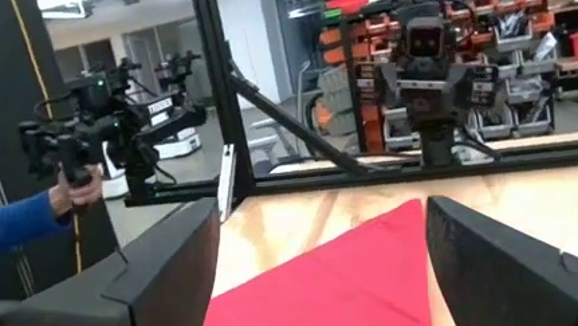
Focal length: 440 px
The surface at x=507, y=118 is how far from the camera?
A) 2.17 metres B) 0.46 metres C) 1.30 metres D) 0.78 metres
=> A
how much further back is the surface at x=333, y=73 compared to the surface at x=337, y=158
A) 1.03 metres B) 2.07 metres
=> B
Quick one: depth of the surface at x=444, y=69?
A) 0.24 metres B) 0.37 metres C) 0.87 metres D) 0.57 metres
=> D
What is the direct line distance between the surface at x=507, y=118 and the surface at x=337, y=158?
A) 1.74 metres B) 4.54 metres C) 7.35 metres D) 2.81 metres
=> A
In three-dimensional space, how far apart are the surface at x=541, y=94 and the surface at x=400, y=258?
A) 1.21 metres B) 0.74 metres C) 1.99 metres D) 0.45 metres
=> C
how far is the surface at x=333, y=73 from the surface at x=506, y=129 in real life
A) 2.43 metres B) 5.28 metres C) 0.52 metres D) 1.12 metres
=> D
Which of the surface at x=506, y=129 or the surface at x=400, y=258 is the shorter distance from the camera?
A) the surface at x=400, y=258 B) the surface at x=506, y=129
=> A
